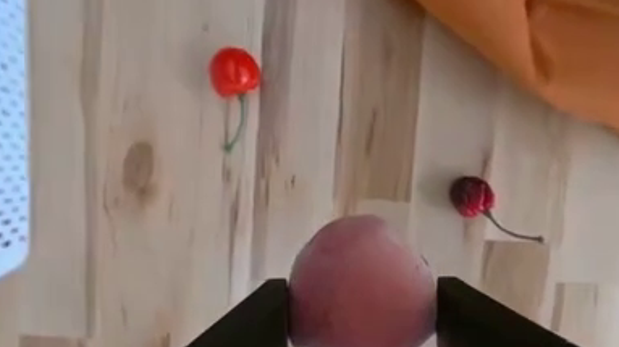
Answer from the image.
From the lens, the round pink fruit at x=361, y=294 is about 9.9 centimeters away.
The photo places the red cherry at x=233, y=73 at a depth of 27.7 centimeters.
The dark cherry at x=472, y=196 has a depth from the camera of 28.2 centimeters.
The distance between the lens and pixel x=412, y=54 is 29.7 centimeters.
